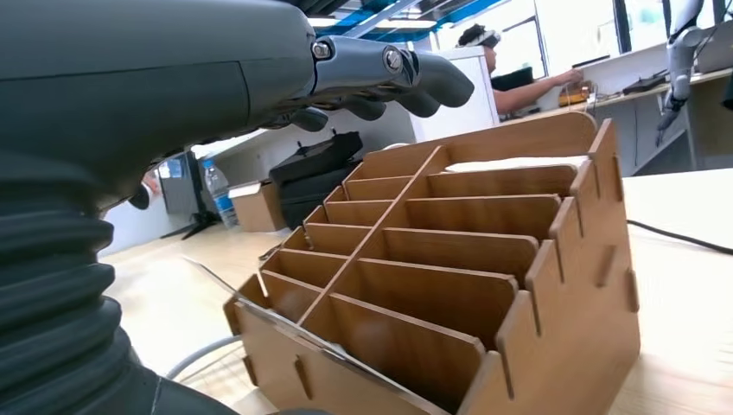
From the viewpoint of this photo, the spot at pixel 502,364 is 12.1cm away.
Going straight from the spot at pixel 464,62 to the spot at pixel 527,344 covers 56.2cm.
The distance between the lens and the spot at pixel 503,372 is 12.0cm.
The spot at pixel 464,62 sits deeper in the scene than the spot at pixel 527,344, by 47.6cm.
The actual distance between the spot at pixel 503,372 and the spot at pixel 548,303 is close to 3.5cm.
From the lens, the spot at pixel 523,353 is about 12.7cm away.
A straight line from the spot at pixel 517,347 to the spot at pixel 502,364 would be 0.9cm long.
